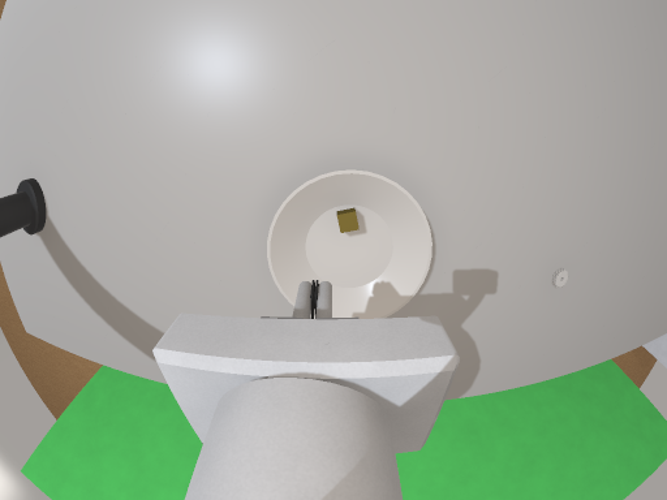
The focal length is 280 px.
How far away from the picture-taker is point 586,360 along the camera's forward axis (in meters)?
0.340

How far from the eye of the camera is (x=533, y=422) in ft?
1.662

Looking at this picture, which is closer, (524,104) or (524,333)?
(524,104)

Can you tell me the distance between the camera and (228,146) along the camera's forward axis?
23.9cm

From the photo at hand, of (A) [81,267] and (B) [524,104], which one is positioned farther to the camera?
(A) [81,267]

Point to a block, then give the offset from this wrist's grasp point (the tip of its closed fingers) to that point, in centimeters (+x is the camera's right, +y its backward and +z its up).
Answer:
(348,220), offset (2.3, -8.3, 4.9)

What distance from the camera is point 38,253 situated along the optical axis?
0.282 meters

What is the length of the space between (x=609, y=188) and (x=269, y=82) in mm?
441

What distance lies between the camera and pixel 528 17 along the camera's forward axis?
0.176m

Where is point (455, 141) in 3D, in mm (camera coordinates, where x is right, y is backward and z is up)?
(117, -234, 104)

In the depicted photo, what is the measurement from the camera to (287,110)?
0.228 metres

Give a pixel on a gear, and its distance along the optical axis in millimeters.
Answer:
(559, 277), 273 millimeters

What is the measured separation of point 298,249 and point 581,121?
1.218 ft

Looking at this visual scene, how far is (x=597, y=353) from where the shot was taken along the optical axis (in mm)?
337

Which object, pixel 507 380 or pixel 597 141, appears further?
pixel 507 380

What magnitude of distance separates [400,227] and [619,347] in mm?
601

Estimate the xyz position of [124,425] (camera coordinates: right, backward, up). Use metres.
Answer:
(-0.544, -0.472, -0.456)

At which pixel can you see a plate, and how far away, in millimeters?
(353, 259), 272 millimeters

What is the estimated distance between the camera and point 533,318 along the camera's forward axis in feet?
0.990

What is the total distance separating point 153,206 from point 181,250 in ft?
0.198
